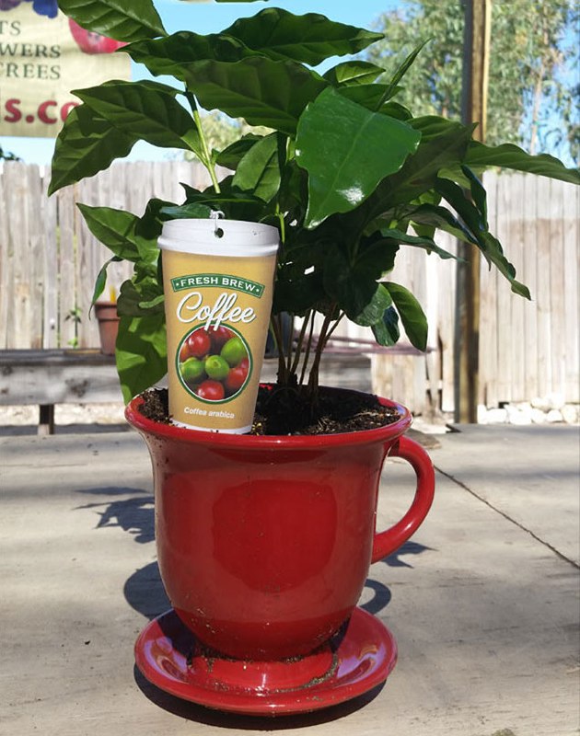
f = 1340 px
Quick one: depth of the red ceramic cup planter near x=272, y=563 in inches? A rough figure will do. 33in
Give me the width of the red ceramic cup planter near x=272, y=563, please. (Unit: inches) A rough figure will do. 7in
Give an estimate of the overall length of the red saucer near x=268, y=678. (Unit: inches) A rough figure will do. 6in
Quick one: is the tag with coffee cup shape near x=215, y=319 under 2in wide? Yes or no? no
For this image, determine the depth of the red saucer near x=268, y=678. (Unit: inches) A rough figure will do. 34in
